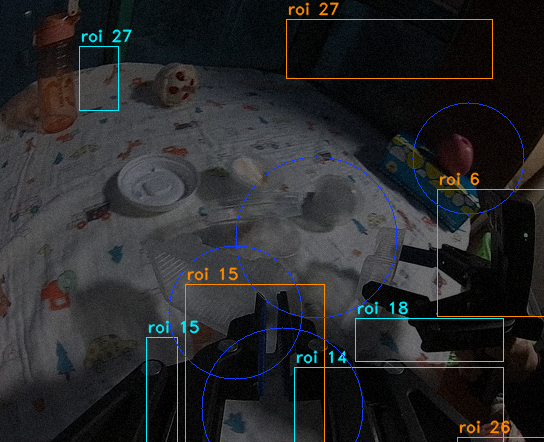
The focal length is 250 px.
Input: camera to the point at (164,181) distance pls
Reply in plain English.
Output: I'd say 268 millimeters.
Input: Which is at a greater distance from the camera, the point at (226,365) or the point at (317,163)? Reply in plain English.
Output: The point at (317,163) is deeper.
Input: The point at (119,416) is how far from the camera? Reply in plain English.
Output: Estimated at 40 millimeters.
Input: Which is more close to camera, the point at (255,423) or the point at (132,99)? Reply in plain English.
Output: The closer one is the point at (255,423).
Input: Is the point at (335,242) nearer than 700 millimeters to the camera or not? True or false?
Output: True
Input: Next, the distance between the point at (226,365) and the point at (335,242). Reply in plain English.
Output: Roughly 242 millimeters.
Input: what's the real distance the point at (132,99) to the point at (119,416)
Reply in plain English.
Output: About 525 millimeters apart.
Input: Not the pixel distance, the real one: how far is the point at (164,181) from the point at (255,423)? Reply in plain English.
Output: Looks like 263 millimeters.
